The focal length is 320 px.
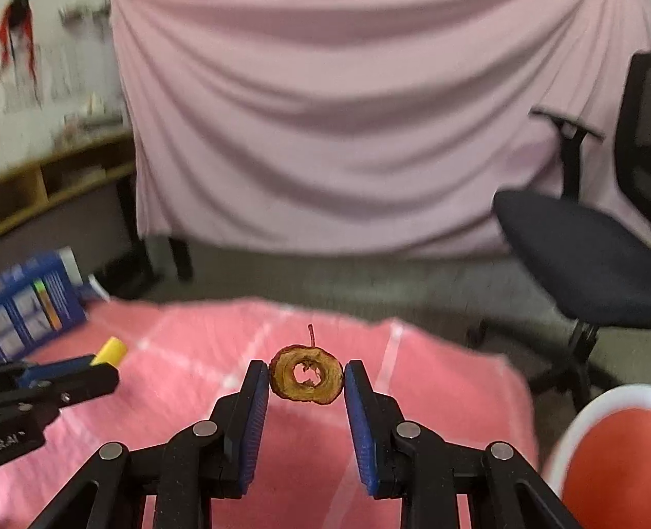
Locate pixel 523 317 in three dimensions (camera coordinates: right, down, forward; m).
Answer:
(0.727, 0.177, 0.982)

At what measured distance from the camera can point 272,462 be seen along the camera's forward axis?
0.157 metres

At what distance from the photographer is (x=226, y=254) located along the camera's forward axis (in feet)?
4.156

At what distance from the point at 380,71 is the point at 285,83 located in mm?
277

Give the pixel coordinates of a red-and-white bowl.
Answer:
(634,485)

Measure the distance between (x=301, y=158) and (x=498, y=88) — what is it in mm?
619

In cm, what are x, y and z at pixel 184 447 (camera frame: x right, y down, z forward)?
(-3.6, 4.6, 6.5)

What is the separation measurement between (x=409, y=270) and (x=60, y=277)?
1.001 meters

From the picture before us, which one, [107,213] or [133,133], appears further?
[107,213]

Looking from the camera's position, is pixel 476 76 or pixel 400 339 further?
pixel 476 76

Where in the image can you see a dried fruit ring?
(306,375)

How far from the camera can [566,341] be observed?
84.1 centimetres

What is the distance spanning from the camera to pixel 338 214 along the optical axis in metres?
0.957

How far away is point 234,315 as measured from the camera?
290 mm

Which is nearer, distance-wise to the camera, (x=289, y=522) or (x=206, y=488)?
(x=206, y=488)

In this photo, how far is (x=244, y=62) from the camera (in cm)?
81.9

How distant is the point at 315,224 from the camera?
0.990 m

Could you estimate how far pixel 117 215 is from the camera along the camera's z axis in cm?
124.8

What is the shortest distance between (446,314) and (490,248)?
0.312 m
